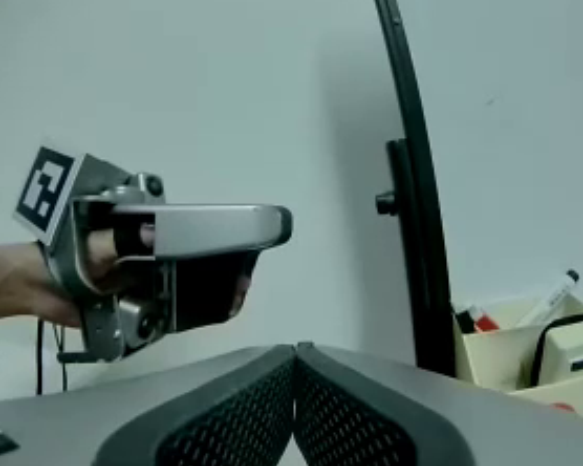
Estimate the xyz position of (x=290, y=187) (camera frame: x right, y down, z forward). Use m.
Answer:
(-0.002, -0.097, 0.682)

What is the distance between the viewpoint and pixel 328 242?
2.268 feet

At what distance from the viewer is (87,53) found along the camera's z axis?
2.377ft

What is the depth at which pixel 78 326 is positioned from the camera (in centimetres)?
20.4

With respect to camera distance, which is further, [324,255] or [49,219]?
[324,255]

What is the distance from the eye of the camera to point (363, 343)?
0.72 metres

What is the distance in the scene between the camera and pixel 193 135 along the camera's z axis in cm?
70.1

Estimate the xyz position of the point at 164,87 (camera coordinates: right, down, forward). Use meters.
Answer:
(-0.315, -0.349, 0.693)

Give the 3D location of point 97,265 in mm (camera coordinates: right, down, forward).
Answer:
(-121, 23, 184)

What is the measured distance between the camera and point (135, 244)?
18.6 centimetres

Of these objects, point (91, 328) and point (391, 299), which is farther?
point (391, 299)

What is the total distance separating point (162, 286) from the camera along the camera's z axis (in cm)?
20.4

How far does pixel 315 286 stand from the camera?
0.72 m

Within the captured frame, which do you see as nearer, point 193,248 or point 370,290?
point 193,248

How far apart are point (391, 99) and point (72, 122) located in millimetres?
859

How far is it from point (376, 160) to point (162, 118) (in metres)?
0.52

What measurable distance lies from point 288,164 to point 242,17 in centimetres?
36.8

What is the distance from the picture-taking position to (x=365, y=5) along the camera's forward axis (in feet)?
1.89

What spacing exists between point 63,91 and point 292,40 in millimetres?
695

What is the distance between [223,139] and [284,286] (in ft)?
1.19

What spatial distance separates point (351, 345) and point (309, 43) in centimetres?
69.4
